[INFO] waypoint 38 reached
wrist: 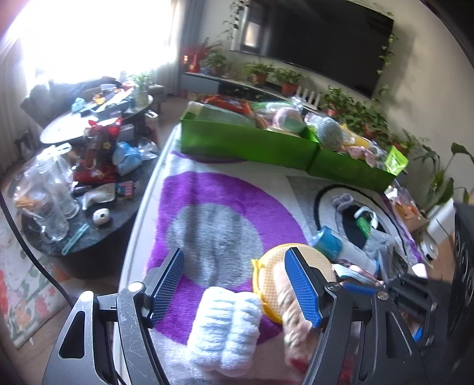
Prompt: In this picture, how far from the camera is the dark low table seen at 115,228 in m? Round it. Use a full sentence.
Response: The z-distance from the camera to the dark low table seen at 115,228 is 0.39 m.

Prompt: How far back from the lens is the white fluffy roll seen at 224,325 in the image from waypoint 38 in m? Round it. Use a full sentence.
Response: Judging by eye, the white fluffy roll seen at 224,325 in the image from waypoint 38 is 0.12 m from the camera.

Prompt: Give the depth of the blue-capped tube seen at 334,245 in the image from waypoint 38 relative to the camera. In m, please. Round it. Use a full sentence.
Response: In camera coordinates, the blue-capped tube seen at 334,245 in the image from waypoint 38 has a depth of 0.21 m.

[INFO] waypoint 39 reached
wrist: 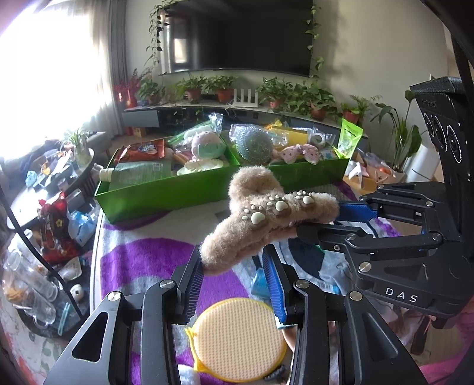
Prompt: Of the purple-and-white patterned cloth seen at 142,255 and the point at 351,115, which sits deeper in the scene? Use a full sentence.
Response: Between the purple-and-white patterned cloth seen at 142,255 and the point at 351,115, the greater distance from the camera belongs to the point at 351,115.

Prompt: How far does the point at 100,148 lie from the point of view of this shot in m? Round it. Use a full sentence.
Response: Judging by eye, the point at 100,148 is 1.38 m from the camera.

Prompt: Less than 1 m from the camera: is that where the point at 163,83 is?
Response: No.

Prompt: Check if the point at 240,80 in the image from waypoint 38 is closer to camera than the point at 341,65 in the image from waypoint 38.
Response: No.

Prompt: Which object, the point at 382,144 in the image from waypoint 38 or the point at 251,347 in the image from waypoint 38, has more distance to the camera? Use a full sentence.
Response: Between the point at 382,144 in the image from waypoint 38 and the point at 251,347 in the image from waypoint 38, the more distant from the lens is the point at 382,144 in the image from waypoint 38.

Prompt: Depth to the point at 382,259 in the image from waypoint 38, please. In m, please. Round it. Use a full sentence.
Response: The point at 382,259 in the image from waypoint 38 is at a depth of 0.18 m.

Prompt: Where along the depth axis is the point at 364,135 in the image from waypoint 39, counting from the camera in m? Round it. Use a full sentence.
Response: Along the camera's viewing axis, the point at 364,135 in the image from waypoint 39 is 1.12 m out.

